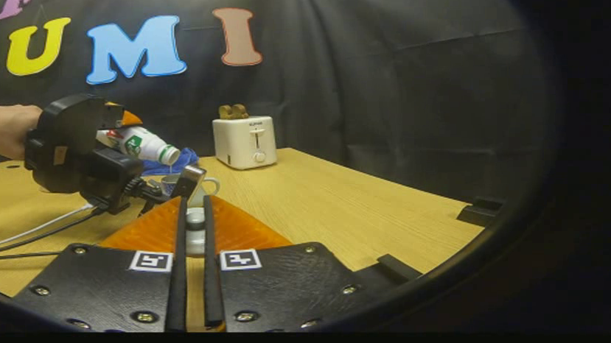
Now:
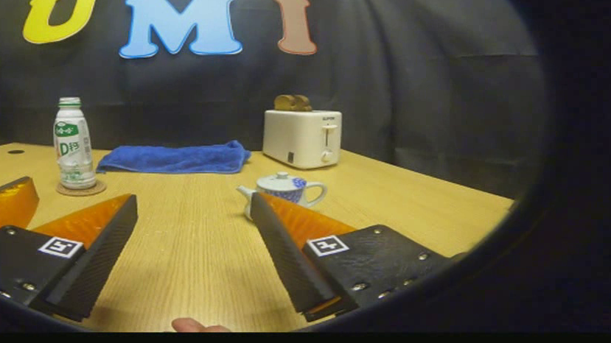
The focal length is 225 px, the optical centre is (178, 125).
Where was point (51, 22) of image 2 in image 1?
[29, 55]
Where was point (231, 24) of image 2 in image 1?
[176, 46]
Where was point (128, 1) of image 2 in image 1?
[89, 33]
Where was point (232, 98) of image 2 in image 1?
[182, 111]
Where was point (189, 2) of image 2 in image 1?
[139, 29]
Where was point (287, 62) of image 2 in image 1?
[232, 74]
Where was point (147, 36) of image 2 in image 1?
[106, 64]
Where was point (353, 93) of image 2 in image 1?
[301, 95]
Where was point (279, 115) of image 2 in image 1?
[219, 124]
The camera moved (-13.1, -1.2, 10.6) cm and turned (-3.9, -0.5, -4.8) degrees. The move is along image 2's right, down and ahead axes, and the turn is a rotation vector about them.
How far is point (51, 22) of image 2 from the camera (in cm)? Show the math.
Match in image 1: (29, 55)
Lens distortion: too large to triangulate
Depth by eye ≈ 59.9 cm
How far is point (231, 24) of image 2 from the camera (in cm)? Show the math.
Match in image 1: (176, 46)
Lens distortion: too large to triangulate
Depth by eye ≈ 60.7 cm
